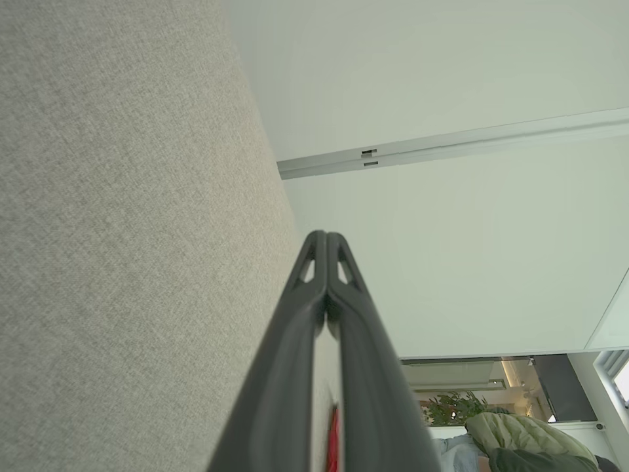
* **depth to pixel (1, 94):** 116 mm
* **depth of pixel (401, 345):** 1328 mm
* **the grey cushion near (59, 230) vs pixel (546, 347) closest:** The grey cushion near (59, 230)
